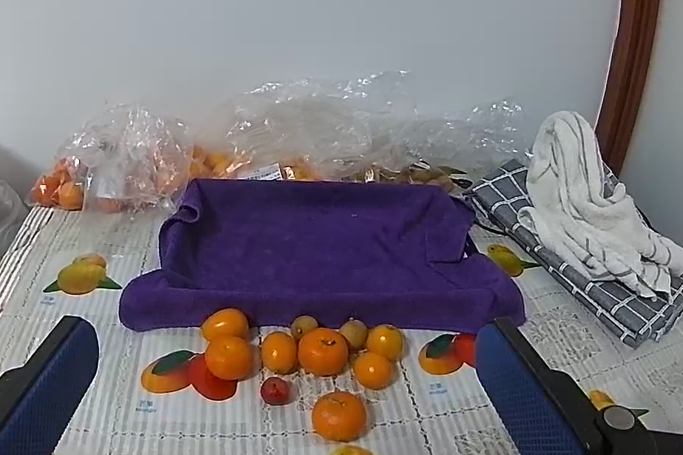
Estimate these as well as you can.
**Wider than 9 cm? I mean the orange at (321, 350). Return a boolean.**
false

